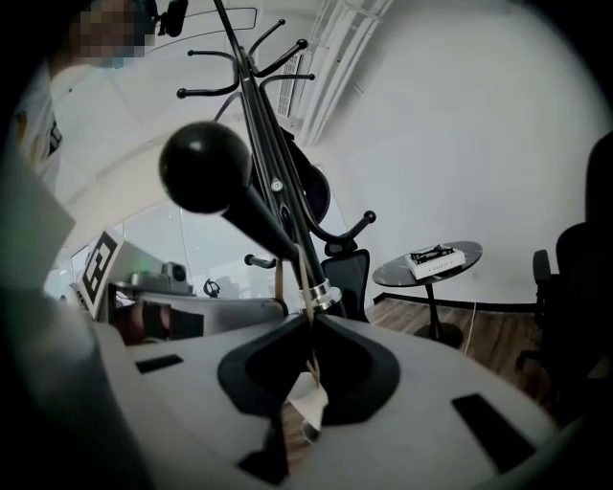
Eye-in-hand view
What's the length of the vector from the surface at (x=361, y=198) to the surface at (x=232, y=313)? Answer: about 82.7 inches
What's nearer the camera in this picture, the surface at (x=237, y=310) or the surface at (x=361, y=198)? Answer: the surface at (x=237, y=310)
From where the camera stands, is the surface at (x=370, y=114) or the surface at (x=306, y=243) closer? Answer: the surface at (x=306, y=243)
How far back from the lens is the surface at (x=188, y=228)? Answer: about 59.8 inches
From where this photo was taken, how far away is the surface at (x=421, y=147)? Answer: about 38.7 inches
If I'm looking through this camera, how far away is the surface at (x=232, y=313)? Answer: about 3.0 inches
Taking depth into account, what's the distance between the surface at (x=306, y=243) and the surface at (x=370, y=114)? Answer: about 81.5 inches
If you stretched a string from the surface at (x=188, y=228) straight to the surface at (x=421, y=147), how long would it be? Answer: about 106.6 inches
